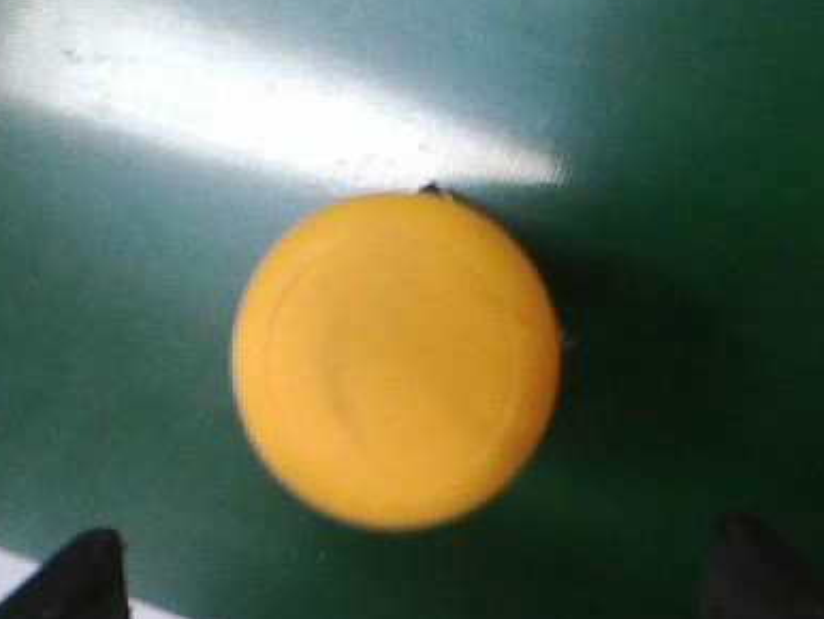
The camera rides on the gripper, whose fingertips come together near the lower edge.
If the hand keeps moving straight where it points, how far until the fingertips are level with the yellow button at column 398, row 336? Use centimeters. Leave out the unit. 3.0
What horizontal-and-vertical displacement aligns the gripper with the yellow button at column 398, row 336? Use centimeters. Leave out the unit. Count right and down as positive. [-0.5, -2.0]
